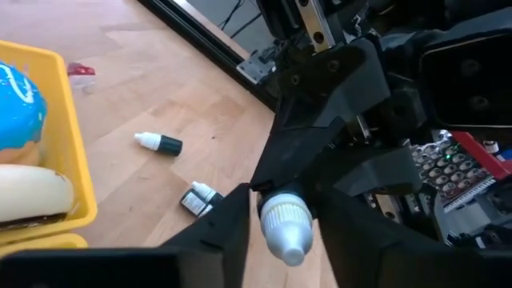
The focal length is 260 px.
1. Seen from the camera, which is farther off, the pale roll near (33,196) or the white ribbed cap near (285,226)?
pale roll
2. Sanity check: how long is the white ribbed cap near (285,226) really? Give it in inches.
1.0
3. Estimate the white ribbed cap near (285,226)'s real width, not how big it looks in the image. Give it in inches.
0.7
